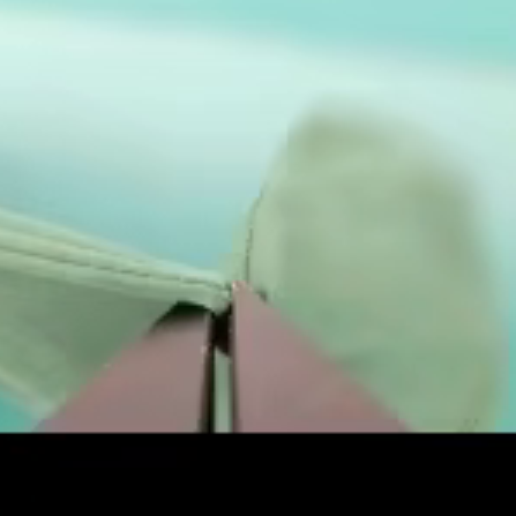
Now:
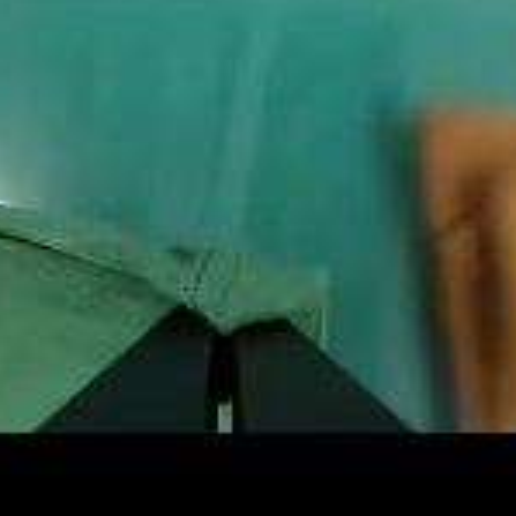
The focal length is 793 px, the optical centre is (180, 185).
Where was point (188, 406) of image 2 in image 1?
on the gripper
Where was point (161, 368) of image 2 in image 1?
on the gripper
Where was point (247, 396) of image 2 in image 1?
on the gripper
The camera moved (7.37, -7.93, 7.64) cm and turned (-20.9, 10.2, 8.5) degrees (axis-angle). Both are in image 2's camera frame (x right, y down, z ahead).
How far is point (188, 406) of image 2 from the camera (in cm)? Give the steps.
In image 1: it moves with the camera, so can't triangulate
Estimated depth ≈ 11.1 cm
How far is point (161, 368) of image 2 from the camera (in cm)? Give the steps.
In image 1: it moves with the camera, so can't triangulate
Estimated depth ≈ 12.2 cm
